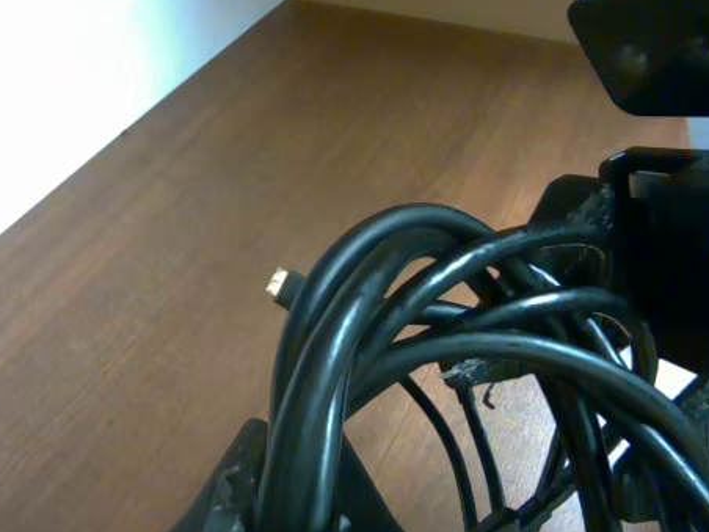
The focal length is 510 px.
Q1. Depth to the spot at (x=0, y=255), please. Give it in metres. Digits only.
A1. 0.528

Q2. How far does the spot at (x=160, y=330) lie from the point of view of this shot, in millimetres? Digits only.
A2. 464

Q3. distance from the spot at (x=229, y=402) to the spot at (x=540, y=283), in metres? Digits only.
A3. 0.356

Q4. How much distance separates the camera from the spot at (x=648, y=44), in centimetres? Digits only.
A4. 12.9

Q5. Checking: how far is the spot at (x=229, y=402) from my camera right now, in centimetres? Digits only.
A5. 41.9

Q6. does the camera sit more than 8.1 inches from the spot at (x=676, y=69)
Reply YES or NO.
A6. NO

